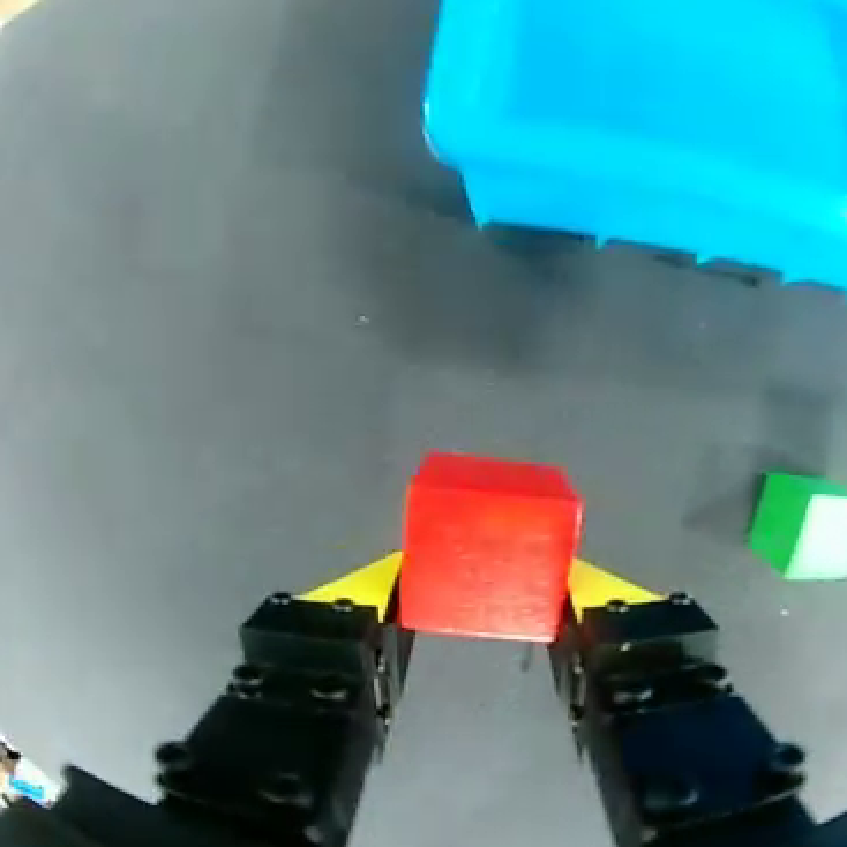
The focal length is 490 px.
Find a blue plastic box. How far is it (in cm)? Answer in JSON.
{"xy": [705, 54], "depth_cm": 13.4}
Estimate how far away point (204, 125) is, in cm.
15.0
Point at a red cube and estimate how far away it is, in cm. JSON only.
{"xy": [490, 538], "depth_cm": 8.3}
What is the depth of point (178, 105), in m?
0.150
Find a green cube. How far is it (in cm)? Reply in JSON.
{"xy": [808, 527], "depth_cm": 11.6}
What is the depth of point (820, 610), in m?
0.145
